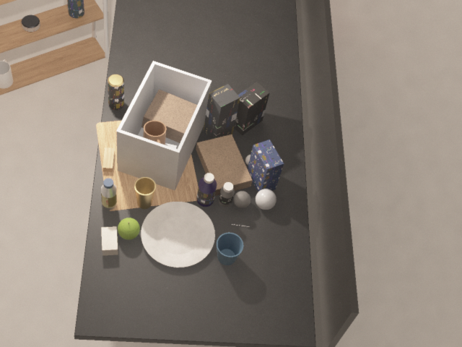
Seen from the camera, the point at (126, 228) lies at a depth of 2.2 m.
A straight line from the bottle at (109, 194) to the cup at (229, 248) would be 0.4 m long.
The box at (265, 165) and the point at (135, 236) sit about 0.5 m from each other.
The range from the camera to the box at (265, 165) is 2.3 m.
